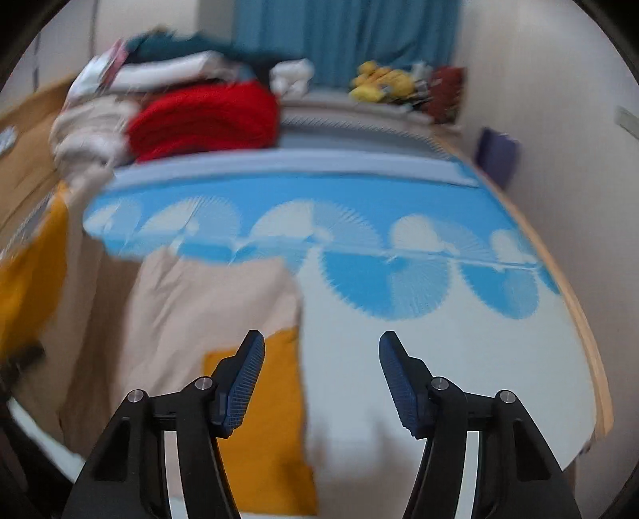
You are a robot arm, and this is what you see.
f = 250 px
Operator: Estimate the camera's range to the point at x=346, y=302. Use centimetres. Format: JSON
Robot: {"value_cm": 39.9}
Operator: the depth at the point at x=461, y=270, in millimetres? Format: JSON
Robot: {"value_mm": 474}
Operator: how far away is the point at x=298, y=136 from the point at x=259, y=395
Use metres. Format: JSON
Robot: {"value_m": 0.978}
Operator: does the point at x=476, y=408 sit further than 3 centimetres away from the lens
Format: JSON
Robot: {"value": true}
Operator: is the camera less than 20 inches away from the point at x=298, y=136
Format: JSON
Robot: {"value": false}
